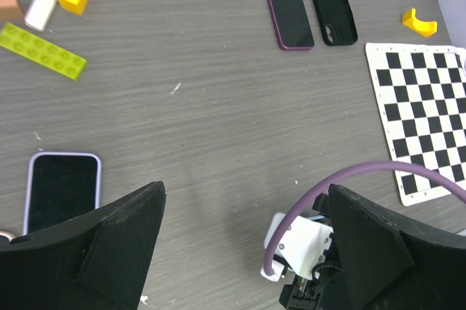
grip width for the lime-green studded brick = 3.1 centimetres
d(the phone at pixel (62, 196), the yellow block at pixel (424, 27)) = 76.0 centimetres
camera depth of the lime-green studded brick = 34.7 centimetres
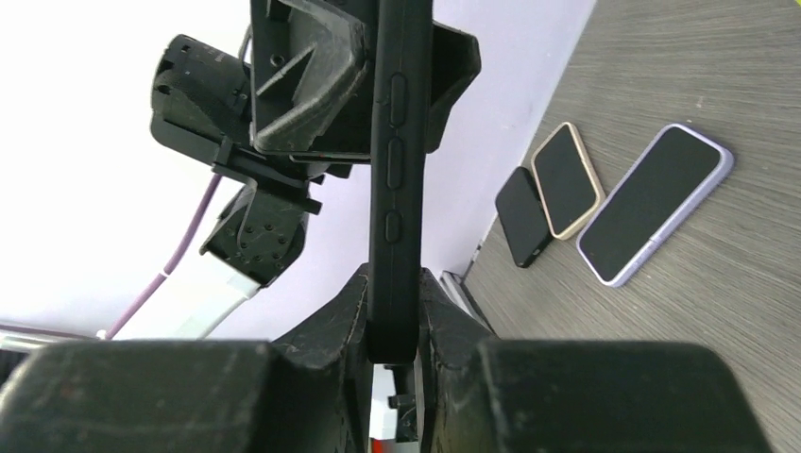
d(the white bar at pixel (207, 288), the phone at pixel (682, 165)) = 40.1 centimetres
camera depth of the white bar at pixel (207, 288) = 30.6 centimetres
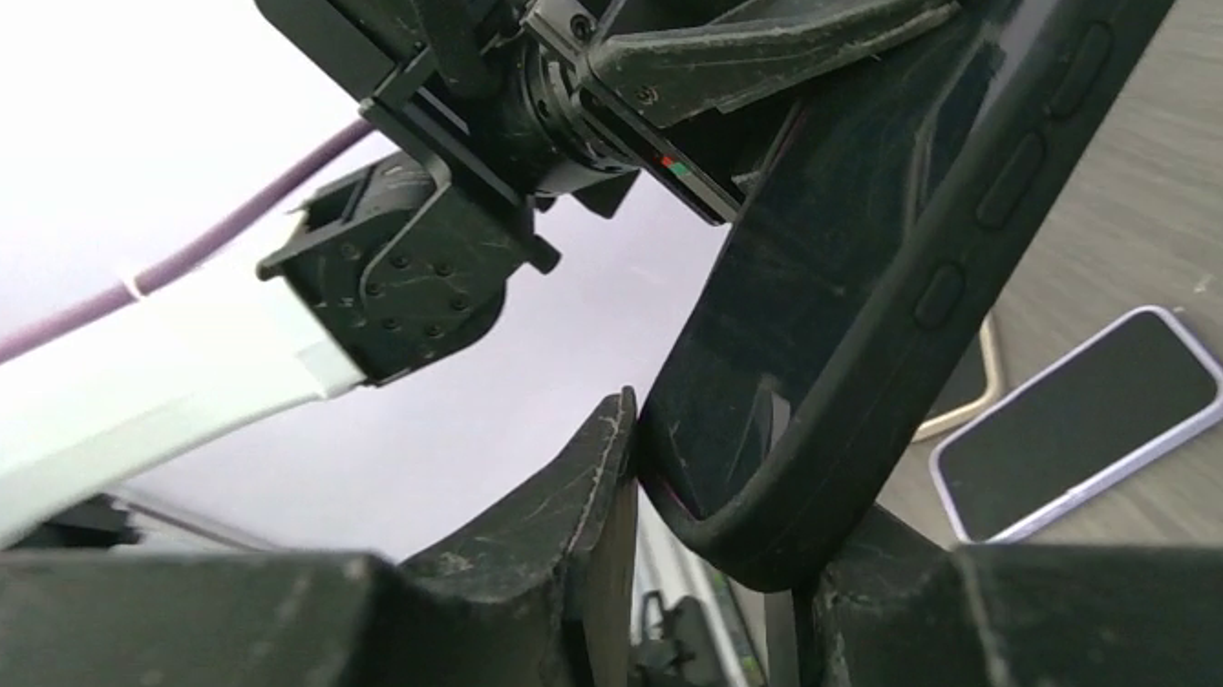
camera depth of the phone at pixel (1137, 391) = 39.2 centimetres
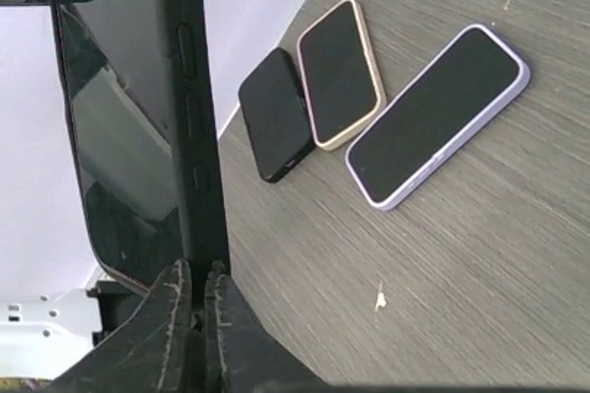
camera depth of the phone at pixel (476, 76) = 46.7 centimetres
